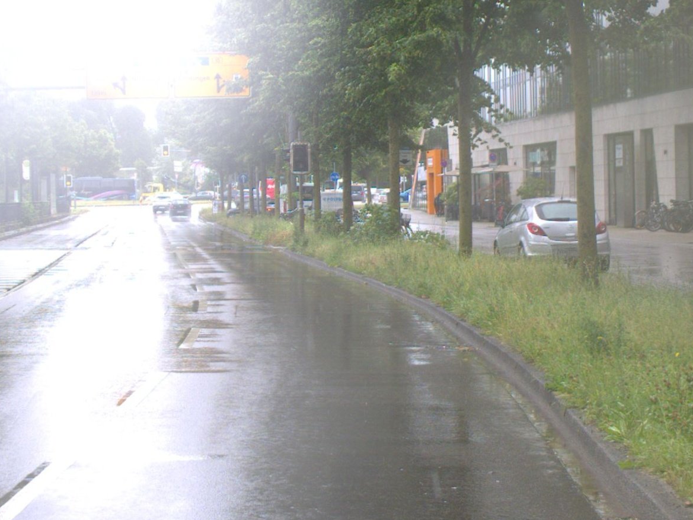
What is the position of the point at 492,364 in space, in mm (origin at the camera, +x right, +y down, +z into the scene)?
(1634, 1160, 22806)

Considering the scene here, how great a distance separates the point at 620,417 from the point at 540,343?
18.9 feet

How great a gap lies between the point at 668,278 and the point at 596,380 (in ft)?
27.6

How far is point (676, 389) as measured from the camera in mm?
12883

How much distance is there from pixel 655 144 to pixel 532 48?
42294 mm

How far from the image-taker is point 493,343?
69.9 ft

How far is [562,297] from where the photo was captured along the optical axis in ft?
68.5

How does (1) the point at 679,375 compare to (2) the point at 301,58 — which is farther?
(2) the point at 301,58

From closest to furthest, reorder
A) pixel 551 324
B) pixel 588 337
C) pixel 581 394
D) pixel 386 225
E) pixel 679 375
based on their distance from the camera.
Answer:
pixel 679 375
pixel 581 394
pixel 588 337
pixel 551 324
pixel 386 225

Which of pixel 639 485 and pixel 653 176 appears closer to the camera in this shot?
pixel 639 485

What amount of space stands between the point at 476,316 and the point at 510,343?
3793 mm

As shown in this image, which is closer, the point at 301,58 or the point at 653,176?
the point at 301,58

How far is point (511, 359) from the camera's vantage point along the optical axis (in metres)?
19.8

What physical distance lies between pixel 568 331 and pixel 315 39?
34.6 m

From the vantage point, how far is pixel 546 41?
32.2 m

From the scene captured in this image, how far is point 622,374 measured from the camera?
1380 cm

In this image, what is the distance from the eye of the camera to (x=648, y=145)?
7554cm

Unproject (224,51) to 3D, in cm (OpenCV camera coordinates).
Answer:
(-475, -805, 7861)

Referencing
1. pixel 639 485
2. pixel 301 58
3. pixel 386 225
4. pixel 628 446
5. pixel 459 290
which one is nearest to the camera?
pixel 639 485

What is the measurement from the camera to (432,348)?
5935 cm

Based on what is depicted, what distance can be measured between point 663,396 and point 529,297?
977 cm

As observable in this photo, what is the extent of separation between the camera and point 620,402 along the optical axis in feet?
41.7

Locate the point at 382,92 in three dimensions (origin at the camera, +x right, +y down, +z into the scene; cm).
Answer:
(83, -387, 4703)
